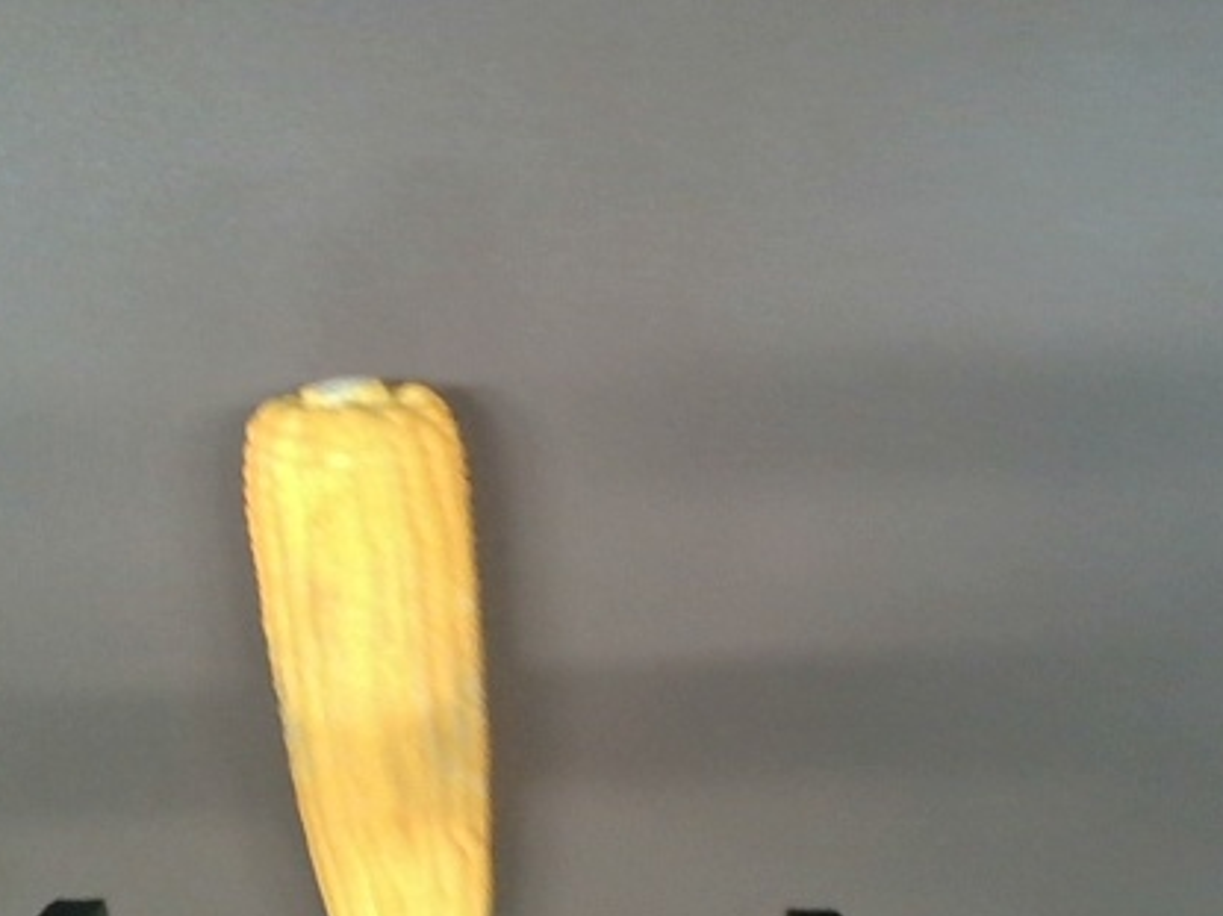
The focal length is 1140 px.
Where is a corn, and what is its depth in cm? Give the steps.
Pixel: (358, 493)
Opposite edges: (279, 701), (481, 679)
Span in the image = √((481 - 279)² + (701 - 679)²) = 203 px
Physical span ≈ 4.8 cm
Distance from the camera = focal length · physical span / span in the image = 1140 · 4.8 / 203 = 27.0 cm
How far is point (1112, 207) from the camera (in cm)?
27.7
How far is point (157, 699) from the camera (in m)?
0.31
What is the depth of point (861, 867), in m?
0.32
